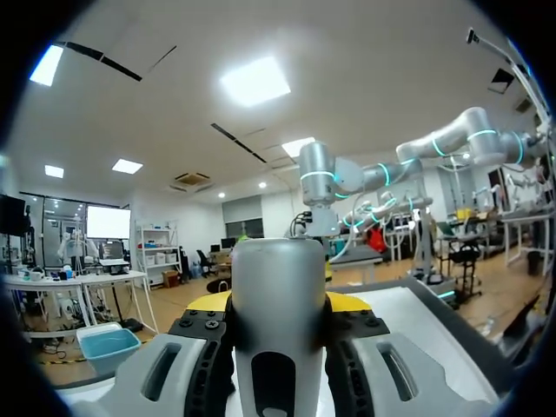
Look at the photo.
- depth at point x=189, y=111 (feet): 6.1
- distance point x=137, y=165 to point x=294, y=86 (feet): 10.4
- point x=323, y=216 camera range (feet): 1.6
- point x=410, y=287 distance from lens (feet): 1.7
- measured depth of point x=294, y=156 (feet): 11.9
- d(point x=187, y=134, point x=189, y=111) (feet): 1.7
